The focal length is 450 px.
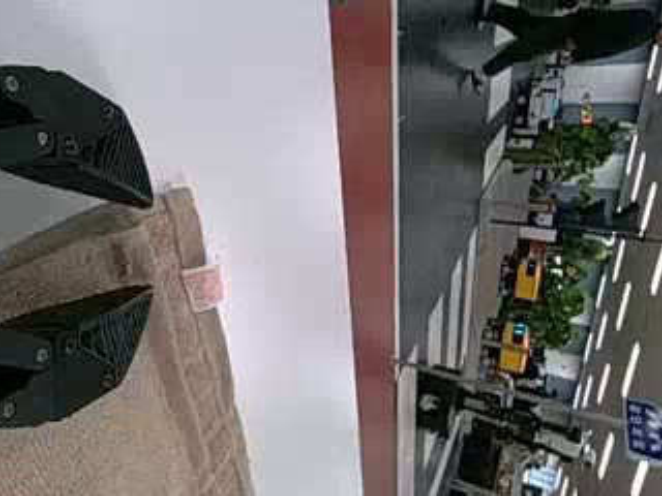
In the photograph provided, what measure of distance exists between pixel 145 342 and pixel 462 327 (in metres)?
6.36

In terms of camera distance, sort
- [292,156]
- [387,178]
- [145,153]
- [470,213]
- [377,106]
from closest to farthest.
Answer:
1. [145,153]
2. [292,156]
3. [377,106]
4. [387,178]
5. [470,213]

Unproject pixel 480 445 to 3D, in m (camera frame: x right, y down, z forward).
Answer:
(2.652, 3.512, 8.081)

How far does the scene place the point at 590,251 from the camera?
1104.9 centimetres

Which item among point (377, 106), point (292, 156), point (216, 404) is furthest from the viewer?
point (377, 106)

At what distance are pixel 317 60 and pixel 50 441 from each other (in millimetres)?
287

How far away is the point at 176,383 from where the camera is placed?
0.24 m

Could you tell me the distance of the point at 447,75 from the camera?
12.502 ft

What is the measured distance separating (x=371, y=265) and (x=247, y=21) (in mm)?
2681

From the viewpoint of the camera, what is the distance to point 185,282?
233mm

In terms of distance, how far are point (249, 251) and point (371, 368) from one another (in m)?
3.12

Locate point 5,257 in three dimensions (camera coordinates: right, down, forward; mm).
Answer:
(-117, 3, 154)

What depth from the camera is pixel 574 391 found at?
11056 mm

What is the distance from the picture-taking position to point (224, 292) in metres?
0.27

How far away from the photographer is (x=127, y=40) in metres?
0.19

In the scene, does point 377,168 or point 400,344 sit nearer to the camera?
point 377,168

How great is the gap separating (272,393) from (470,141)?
5.19m

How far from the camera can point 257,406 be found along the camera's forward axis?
0.32 metres

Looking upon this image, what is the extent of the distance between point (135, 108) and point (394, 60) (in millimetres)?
2756

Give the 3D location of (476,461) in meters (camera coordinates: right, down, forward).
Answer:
(2.543, 3.753, 7.962)

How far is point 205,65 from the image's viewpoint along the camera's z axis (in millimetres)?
229

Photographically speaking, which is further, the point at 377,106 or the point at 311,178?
the point at 377,106

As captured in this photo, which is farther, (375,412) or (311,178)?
(375,412)
